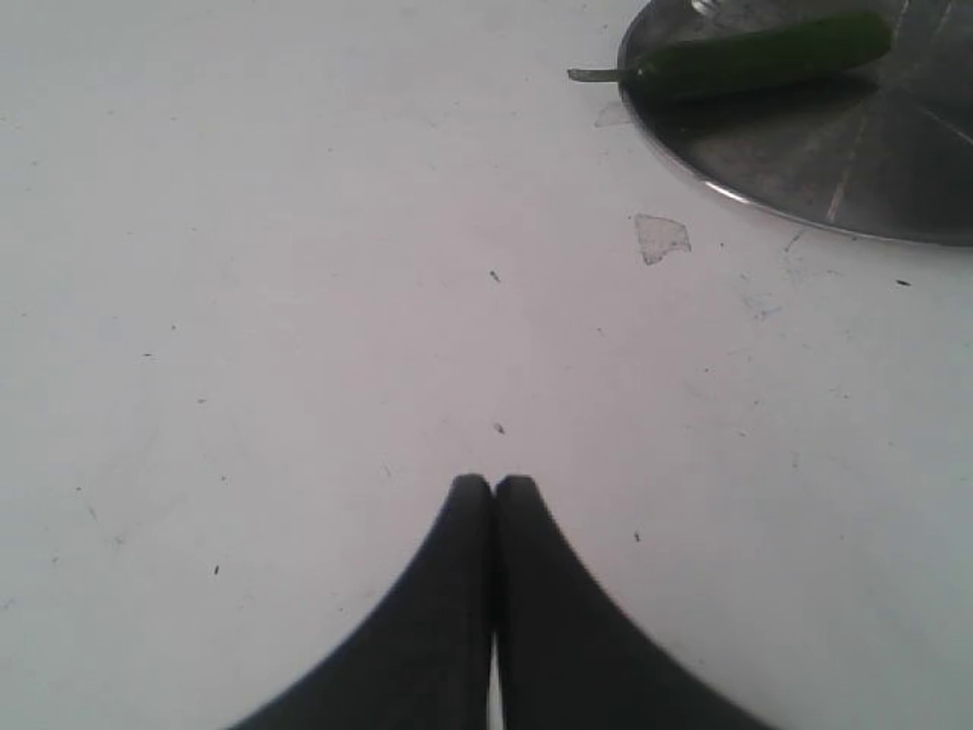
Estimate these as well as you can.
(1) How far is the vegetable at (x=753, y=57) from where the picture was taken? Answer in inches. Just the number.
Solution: 13.8
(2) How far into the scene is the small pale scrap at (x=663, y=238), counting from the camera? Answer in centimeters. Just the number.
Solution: 30.5
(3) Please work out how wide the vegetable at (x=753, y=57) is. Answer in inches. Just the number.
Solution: 1.1
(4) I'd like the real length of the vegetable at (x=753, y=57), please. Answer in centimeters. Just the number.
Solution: 12.7
